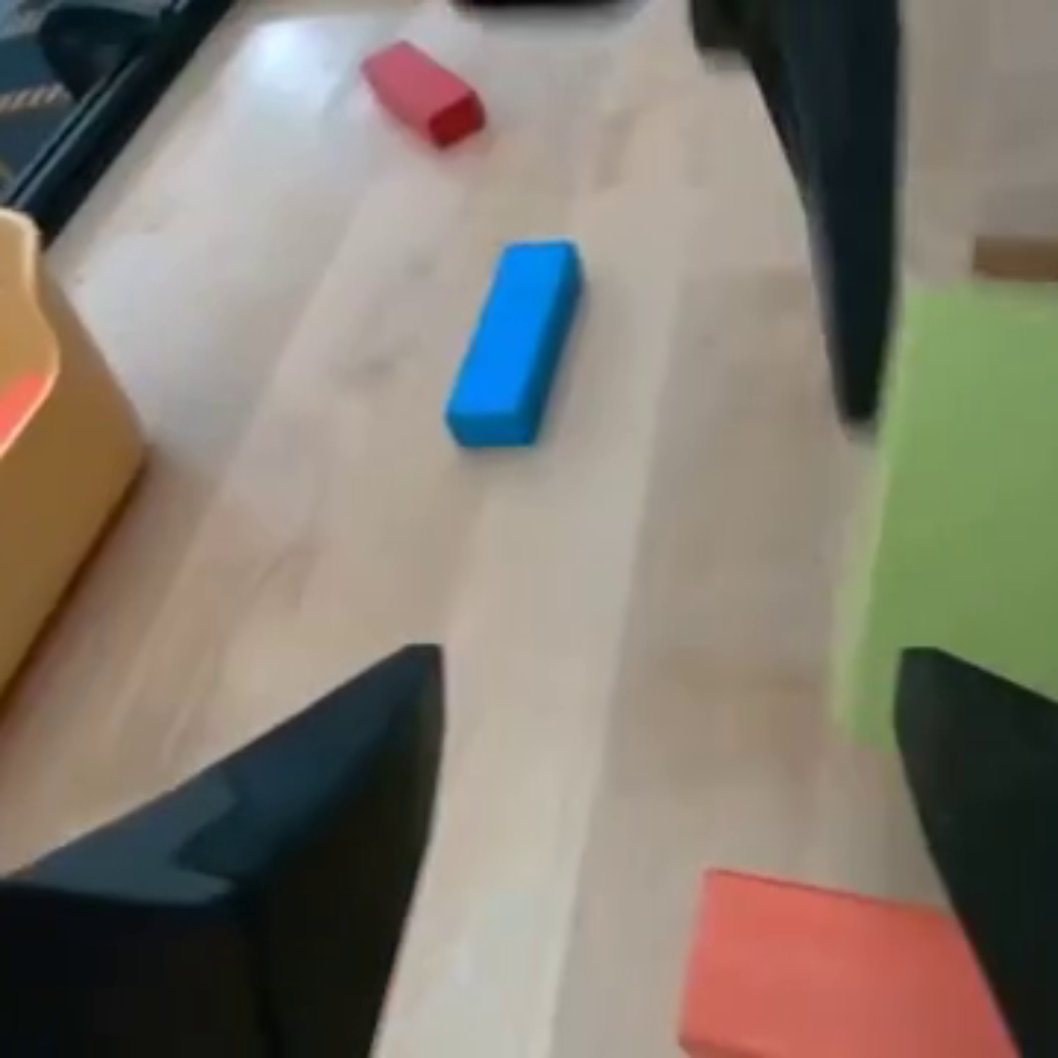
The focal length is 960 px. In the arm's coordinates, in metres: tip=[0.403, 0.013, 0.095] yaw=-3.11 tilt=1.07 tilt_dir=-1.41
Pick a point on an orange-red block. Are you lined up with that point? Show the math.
Orange-red block: at (833, 974)
Going straight down, the gripper lands at: (738, 911)
Error right in the image ≈ 0.014 m
Error up in the image ≈ -0.011 m
Image right, in the arm's axes = (cos(yaw), sin(yaw)) = (cos(-3.11), sin(-3.11)) = (-1.000, -0.032)
Image up, in the arm's axes = (-sin(yaw), cos(yaw)) = (0.032, -1.000)
Move = error right · image right + error up · image up = 0.014 · (-1.000, -0.032) + (-0.011) · (0.032, -1.000) = (-0.014, 0.011) m
Target = tip + move = (0.403, 0.013) + (-0.014, 0.011) = (0.389, 0.024) m
Distance to move = √((-0.014)² + 0.011²) = 0.018 m
Lined up (within 0.02 m)? 0.018 < 0.02, so yes
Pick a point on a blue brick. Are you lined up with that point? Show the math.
Blue brick: at (506, 371)
Going straight down, the gripper lands at: (738, 911)
Error right in the image ≈ -0.052 m
Error up in the image ≈ 0.162 m
Image right, in the arm's axes = (cos(yaw), sin(yaw)) = (cos(-3.11), sin(-3.11)) = (-1.000, -0.032)
Image up, in the arm's axes = (-sin(yaw), cos(yaw)) = (0.032, -1.000)
Move = error right · image right + error up · image up = -0.052 · (-1.000, -0.032) + 0.162 · (0.032, -1.000) = (0.057, -0.160) m
Target = tip + move = (0.403, 0.013) + (0.057, -0.160) = (0.460, -0.147) m
Distance to move = √(0.057² + (-0.160)²) = 0.170 m
Lined up (within 0.02 m)? 0.170 ≥ 0.02, so no
